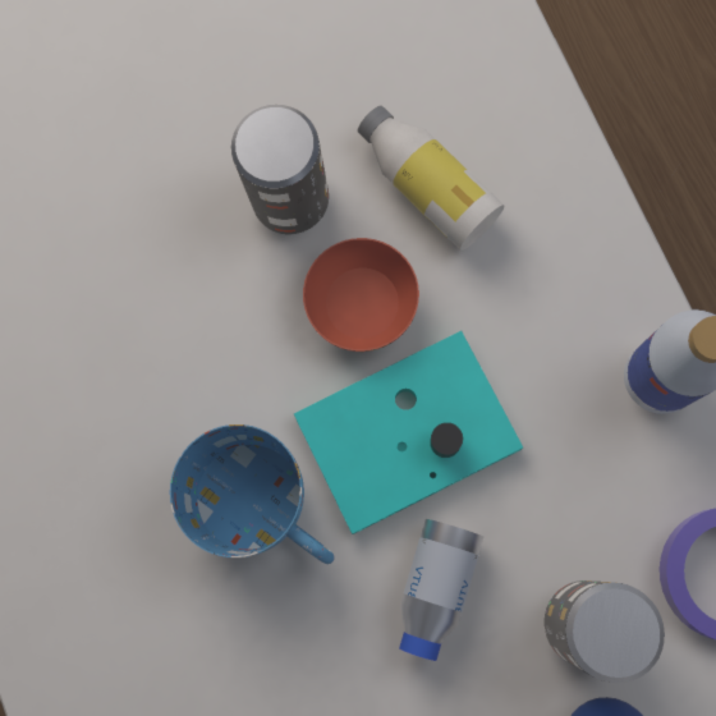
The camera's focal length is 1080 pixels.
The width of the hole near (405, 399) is 0.7 inches.
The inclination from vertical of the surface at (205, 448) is 4 deg.
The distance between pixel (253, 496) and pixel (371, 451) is 4.0 inches.
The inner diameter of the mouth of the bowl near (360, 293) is 3.6 inches.
